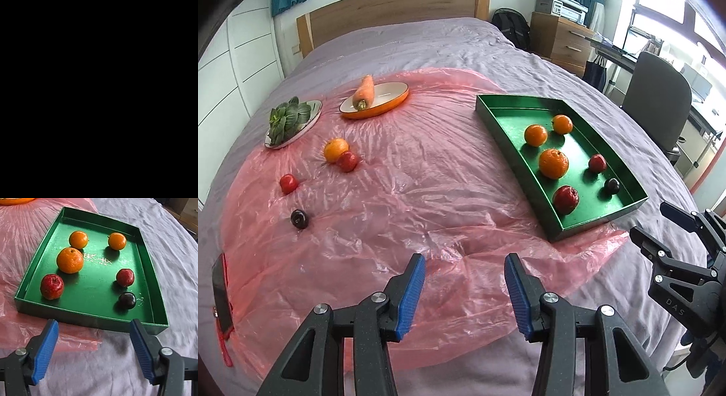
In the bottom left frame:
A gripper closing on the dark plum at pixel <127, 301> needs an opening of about 2.8cm.
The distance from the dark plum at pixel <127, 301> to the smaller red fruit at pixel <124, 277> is 4.4cm.
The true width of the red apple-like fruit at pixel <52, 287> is 3.4cm.
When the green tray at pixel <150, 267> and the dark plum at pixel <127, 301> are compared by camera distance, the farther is the green tray.
